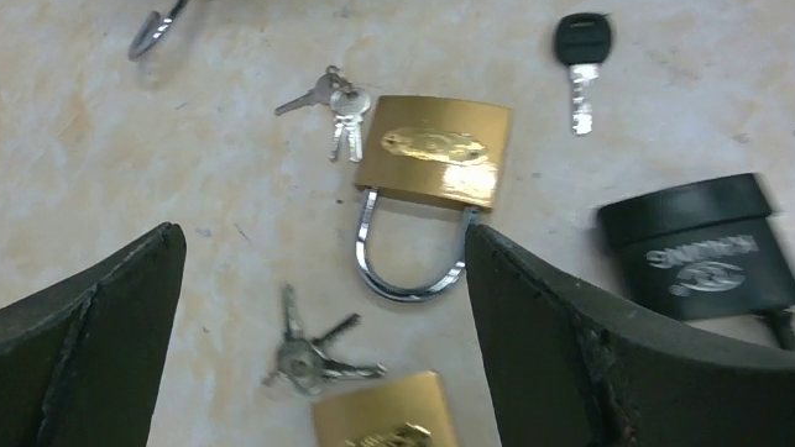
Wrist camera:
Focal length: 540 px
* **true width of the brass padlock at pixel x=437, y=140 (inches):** 2.4
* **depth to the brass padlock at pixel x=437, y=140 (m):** 0.249
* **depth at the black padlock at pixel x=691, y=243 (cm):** 18.6
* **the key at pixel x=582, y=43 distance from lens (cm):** 25.3
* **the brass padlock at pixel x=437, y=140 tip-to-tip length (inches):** 3.8
